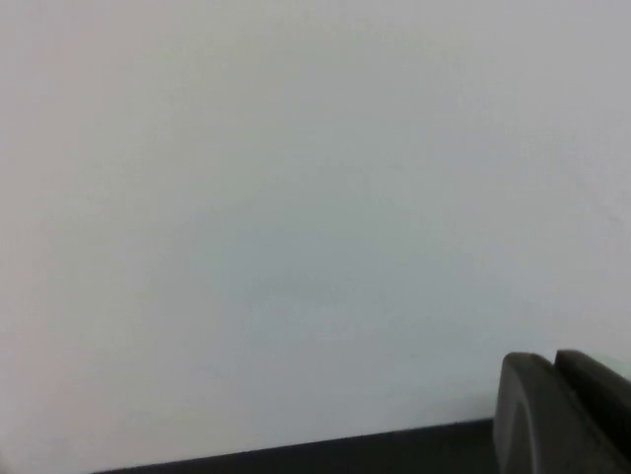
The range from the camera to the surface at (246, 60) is 49.4 cm.
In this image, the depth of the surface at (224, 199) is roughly 53.9 cm.
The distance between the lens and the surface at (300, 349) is 60.5 cm.
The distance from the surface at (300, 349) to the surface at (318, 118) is 23.2 cm.
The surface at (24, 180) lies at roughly 52.1 cm from the camera.
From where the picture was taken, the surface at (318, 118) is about 51.6 cm away.
